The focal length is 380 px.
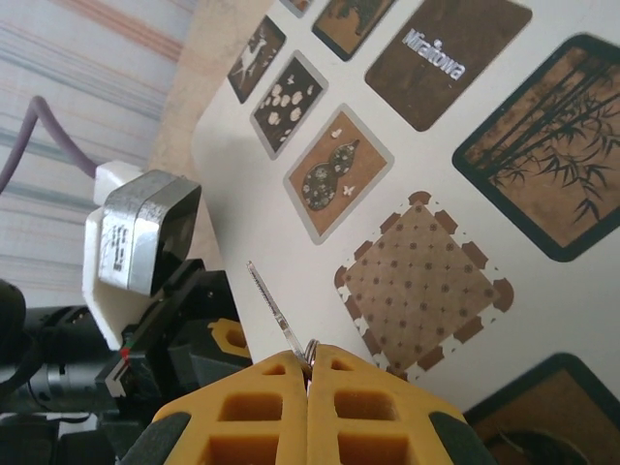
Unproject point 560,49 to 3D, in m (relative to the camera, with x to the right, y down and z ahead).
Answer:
(0.061, -0.043, 0.091)

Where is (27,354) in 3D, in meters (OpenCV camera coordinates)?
(-0.134, 0.059, 0.181)

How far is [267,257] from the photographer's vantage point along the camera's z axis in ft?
0.53

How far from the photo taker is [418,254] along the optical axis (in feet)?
0.35

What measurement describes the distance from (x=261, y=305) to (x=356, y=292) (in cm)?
5.4

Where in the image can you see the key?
(273, 305)

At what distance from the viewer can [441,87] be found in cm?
11.4

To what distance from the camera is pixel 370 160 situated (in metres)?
0.13

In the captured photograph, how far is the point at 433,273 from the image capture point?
101 mm

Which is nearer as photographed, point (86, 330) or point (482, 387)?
point (482, 387)

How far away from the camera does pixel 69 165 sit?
611 mm

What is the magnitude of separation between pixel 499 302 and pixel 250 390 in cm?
5.7

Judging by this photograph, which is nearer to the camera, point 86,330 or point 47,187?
point 86,330

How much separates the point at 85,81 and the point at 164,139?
0.16 metres

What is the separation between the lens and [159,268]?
0.500 ft

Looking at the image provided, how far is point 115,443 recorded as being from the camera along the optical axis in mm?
156

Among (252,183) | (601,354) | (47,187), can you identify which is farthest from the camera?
(47,187)

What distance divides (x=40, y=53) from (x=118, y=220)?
57.4 centimetres
